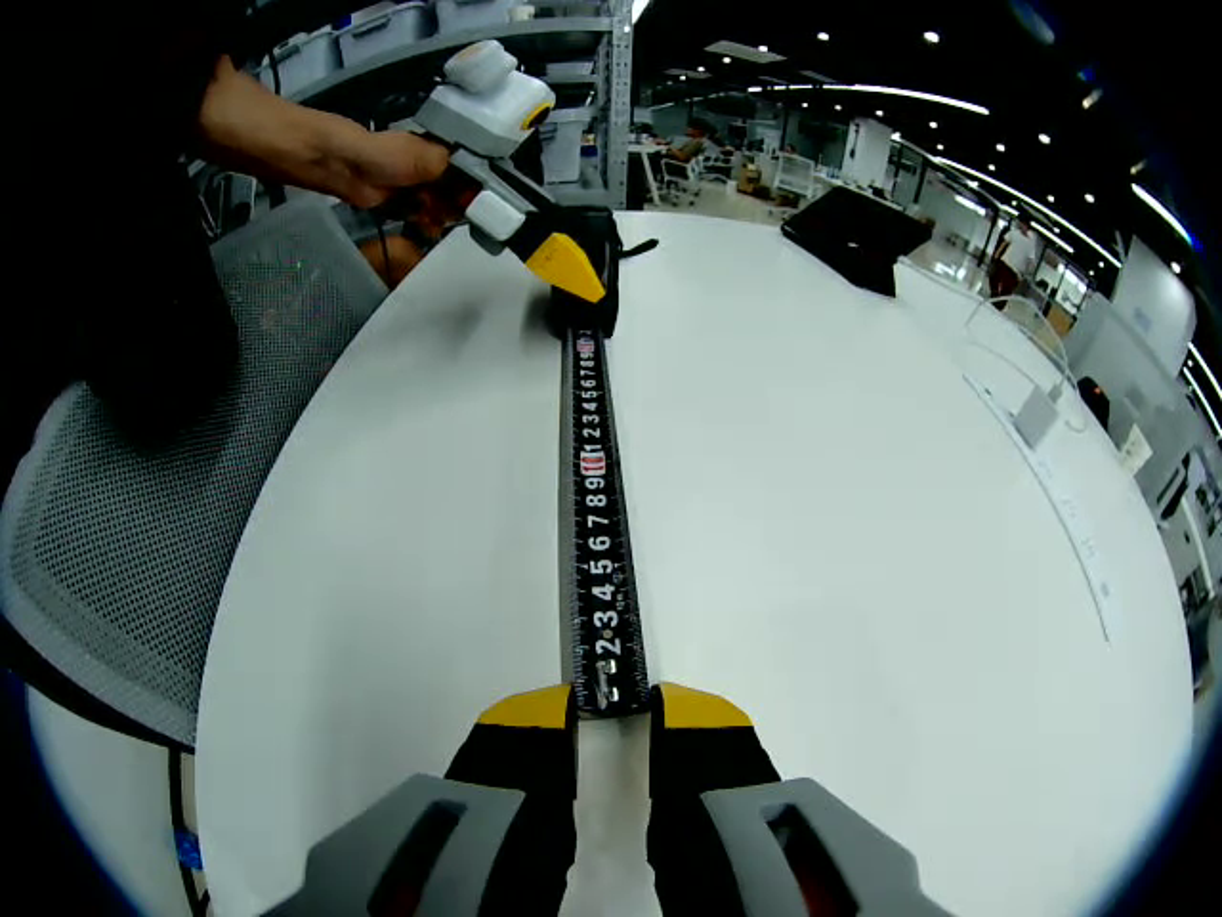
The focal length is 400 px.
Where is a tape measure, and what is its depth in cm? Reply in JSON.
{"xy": [604, 612], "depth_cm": 12.9}
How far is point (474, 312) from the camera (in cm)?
29.7
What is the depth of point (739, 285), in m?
0.35
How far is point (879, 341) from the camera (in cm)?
31.0
